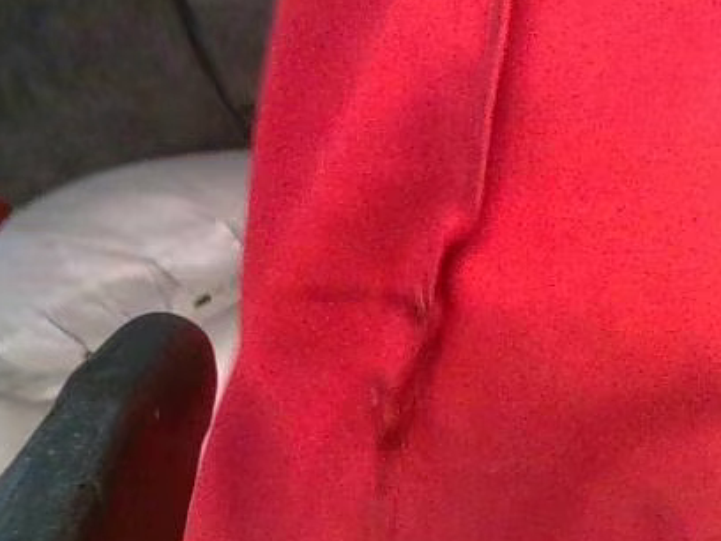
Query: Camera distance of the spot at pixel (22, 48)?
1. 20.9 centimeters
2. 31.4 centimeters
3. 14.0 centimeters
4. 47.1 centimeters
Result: 4
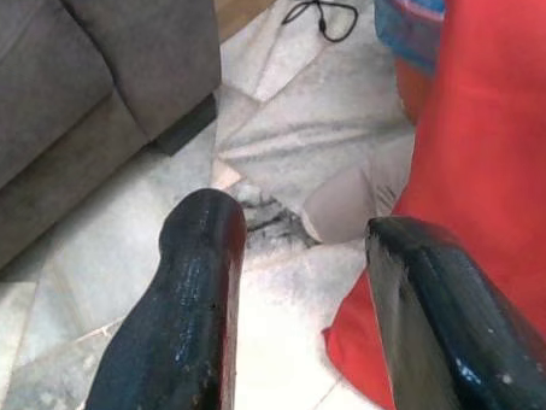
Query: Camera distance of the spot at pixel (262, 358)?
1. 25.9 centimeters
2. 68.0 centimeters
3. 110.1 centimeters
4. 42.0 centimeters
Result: 2
